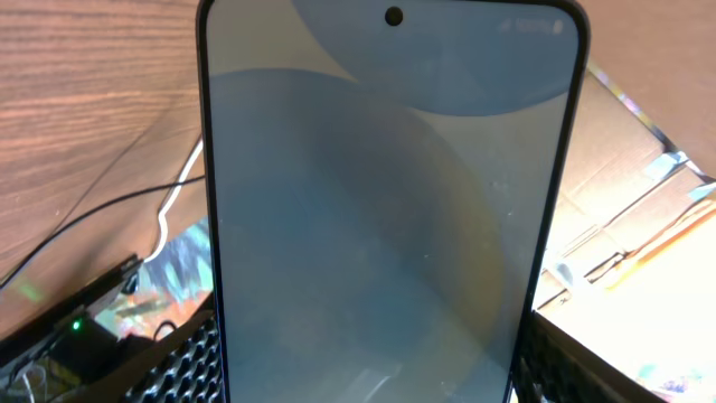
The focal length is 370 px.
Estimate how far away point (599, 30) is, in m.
0.575
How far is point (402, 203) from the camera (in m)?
0.077
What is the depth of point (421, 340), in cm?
8.7
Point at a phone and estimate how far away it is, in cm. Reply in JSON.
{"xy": [388, 104], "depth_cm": 7.0}
